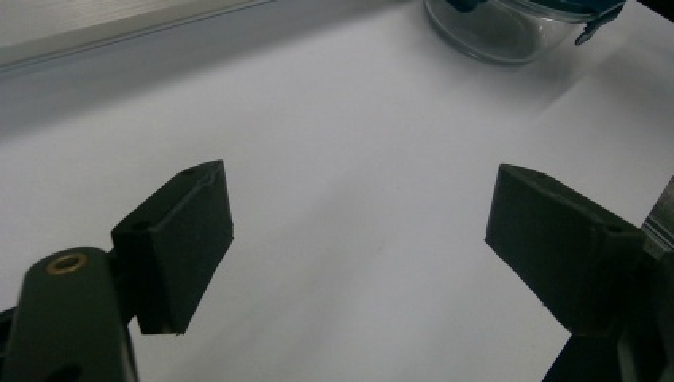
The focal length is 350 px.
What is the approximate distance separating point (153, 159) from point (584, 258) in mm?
182

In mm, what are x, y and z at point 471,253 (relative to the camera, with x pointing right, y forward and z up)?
(76, 192, -36)

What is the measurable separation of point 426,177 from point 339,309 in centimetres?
10.0

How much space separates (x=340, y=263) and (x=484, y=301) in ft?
0.257

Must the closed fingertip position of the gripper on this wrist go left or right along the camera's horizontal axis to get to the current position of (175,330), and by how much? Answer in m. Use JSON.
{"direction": "left", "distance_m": 0.046}

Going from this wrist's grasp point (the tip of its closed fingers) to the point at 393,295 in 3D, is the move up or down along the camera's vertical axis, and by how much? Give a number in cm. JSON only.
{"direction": "down", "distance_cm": 4.5}

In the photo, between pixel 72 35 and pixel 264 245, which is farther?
pixel 72 35

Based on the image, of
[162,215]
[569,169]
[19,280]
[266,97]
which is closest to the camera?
[162,215]

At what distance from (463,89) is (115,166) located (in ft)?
0.791

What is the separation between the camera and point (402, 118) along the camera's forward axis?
0.237 m

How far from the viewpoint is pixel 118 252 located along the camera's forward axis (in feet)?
0.232

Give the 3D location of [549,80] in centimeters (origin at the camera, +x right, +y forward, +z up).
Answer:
(19.1, 30.5, 9.8)

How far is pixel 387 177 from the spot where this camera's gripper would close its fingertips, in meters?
0.097

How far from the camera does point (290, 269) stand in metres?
0.163

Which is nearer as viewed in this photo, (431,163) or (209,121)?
(209,121)

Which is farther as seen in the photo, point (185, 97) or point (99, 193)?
point (185, 97)

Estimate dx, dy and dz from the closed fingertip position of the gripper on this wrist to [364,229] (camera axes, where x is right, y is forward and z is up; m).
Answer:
(0.005, 0.072, -0.015)

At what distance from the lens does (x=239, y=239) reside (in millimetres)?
165

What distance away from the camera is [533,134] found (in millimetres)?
261

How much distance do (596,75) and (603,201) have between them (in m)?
0.160

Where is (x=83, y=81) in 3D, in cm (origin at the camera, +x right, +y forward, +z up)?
(-14.1, 19.1, 6.1)

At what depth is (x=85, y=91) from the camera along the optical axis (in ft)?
0.616

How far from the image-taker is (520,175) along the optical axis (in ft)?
0.304

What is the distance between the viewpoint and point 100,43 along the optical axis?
0.206 m

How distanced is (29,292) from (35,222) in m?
0.113

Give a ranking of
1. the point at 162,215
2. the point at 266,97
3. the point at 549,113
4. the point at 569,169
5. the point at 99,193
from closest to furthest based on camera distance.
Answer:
the point at 162,215, the point at 99,193, the point at 266,97, the point at 569,169, the point at 549,113

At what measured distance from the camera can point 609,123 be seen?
0.957 feet
